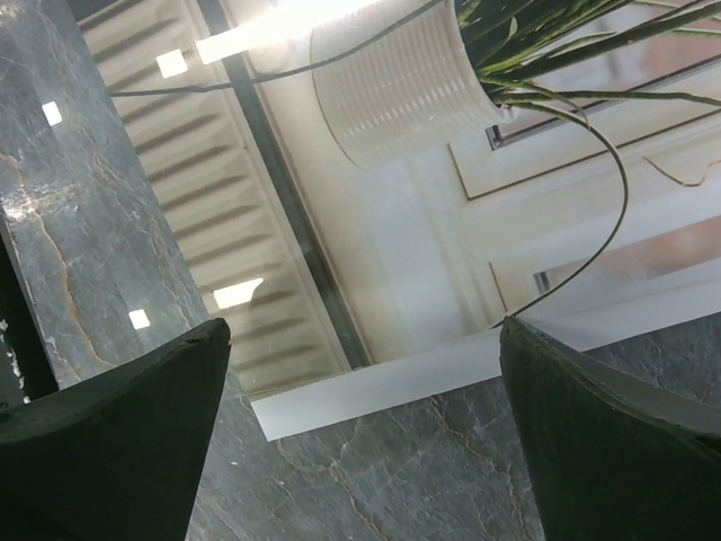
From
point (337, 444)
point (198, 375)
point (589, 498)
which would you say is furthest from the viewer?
point (337, 444)

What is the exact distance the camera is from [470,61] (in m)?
0.137

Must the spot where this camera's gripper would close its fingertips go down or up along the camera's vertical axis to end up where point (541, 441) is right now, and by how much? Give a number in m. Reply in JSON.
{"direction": "down", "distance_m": 0.023}

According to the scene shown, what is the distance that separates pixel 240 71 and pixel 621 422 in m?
0.136

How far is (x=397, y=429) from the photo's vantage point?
0.167 m

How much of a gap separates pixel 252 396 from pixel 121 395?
8.8 centimetres

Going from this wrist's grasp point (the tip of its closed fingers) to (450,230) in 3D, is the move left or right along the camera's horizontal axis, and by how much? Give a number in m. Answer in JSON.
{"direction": "right", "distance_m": 0.027}

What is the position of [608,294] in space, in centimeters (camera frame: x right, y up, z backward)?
(7.6, -0.7, -14.6)

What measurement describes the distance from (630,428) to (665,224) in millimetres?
88

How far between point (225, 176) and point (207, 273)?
0.110ft

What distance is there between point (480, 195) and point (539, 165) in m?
0.019

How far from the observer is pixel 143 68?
0.154 meters

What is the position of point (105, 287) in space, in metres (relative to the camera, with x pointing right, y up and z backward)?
(-0.094, -0.006, -0.179)

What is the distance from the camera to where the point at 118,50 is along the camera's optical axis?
15.4cm

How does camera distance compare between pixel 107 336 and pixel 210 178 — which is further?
pixel 107 336

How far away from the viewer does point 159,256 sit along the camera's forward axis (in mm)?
172

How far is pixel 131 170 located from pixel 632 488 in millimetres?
169

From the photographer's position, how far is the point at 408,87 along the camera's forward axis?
14.2 centimetres

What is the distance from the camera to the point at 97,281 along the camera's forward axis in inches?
7.04

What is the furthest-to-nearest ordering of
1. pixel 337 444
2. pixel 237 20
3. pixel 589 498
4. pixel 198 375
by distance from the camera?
pixel 337 444 → pixel 237 20 → pixel 198 375 → pixel 589 498

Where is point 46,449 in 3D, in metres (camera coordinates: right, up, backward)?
(-0.043, -0.024, -0.067)

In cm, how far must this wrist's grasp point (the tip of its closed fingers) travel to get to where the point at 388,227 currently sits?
3.2

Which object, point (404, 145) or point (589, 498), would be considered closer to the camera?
point (589, 498)

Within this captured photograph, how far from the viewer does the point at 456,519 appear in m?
0.169

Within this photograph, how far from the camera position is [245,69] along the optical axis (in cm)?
14.8

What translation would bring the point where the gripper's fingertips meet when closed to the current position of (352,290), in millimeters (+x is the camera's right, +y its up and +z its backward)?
(-3, 11, -9)

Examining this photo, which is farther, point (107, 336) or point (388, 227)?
point (107, 336)
